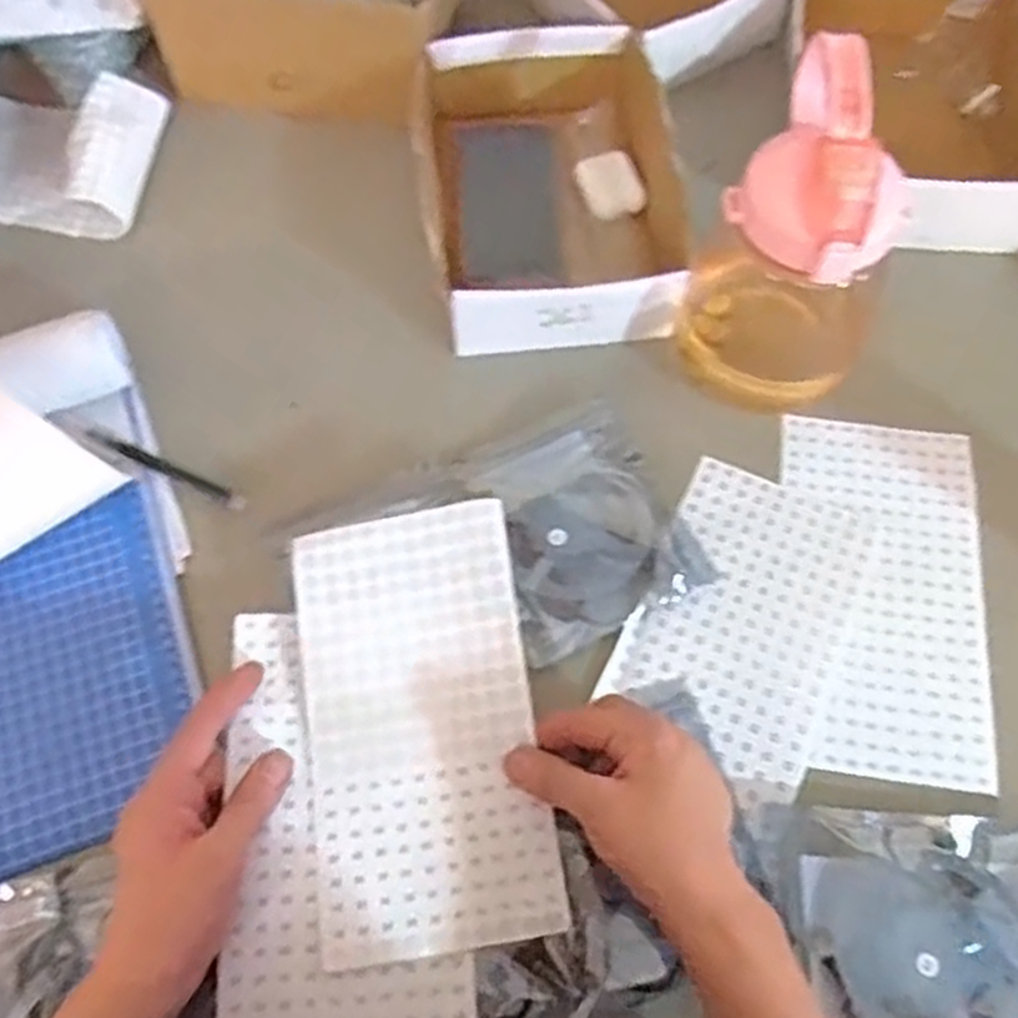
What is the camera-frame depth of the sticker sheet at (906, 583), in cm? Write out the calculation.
Edges: (877, 425), (904, 784)
Physical size parallel to the image plane: about 22.2 cm
Size in pixels = sqrt((904 - 877)^2 + (784 - 425)^2) = 360 px
Focal length: about 930 px
Distance = focal length * physical size / size in pixels = 930 * 22.2 / 360 = 57.4 cm
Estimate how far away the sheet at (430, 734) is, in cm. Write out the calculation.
Edges: (376, 520), (448, 954)
Physical size parallel to the image plane: about 23.6 cm
Size in pixels = sqrt((448 - 376)^2 + (954 - 520)^2) = 440 px
Distance = focal length * physical size / size in pixels = 930 * 23.6 / 440 = 49.9 cm
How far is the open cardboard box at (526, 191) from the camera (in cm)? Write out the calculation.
Edges: (551, 28), (551, 349)
Physical size parallel to the image plane: about 23.2 cm
Size in pixels = 349 - 28 = 321 px
Distance = focal length * physical size / size in pixels = 930 * 23.2 / 321 = 67.2 cm
